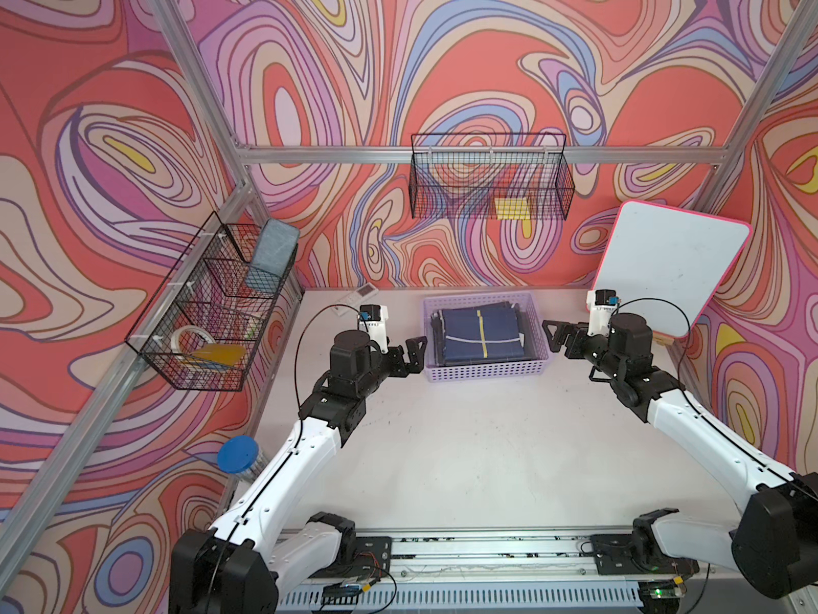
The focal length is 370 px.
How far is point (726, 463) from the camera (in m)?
0.465
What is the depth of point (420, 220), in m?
1.085
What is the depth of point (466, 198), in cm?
103.0
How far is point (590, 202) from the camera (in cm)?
103.7
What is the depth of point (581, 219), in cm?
108.9
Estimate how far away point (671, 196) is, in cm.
101.9
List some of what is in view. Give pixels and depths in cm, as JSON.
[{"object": "grey blue sponge block", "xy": [277, 242], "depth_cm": 82.2}]
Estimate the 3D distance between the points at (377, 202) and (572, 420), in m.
0.779
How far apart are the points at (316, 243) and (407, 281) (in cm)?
29.9
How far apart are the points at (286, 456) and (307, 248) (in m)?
0.803
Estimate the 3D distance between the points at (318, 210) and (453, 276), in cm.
44.9
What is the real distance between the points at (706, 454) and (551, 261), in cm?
79.2
